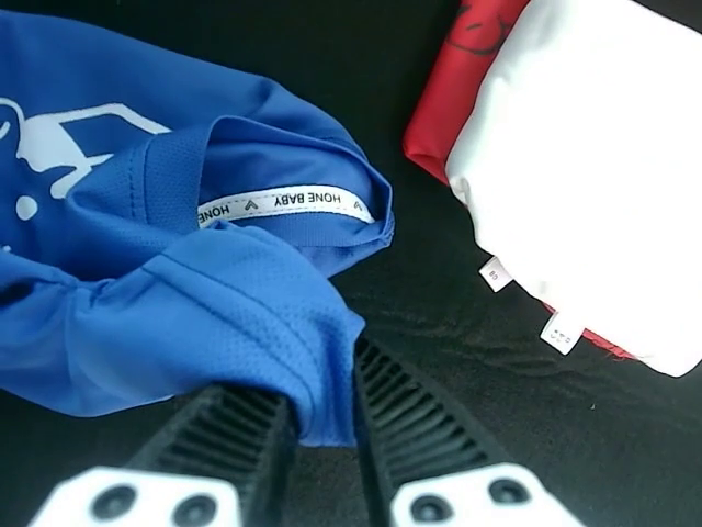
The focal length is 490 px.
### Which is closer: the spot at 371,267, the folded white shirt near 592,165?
The folded white shirt near 592,165 is nearer the lens.

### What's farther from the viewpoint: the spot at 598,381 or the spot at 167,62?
My answer is the spot at 598,381.

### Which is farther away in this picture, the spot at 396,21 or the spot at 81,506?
The spot at 396,21, it's more distant.

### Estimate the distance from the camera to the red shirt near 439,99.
Somewhere near 9.1 inches.

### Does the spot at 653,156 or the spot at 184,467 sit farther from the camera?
The spot at 653,156 is the more distant one.

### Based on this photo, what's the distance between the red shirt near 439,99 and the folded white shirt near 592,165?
Around 2.9 inches.

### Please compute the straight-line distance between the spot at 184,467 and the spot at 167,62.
Around 6.7 inches.

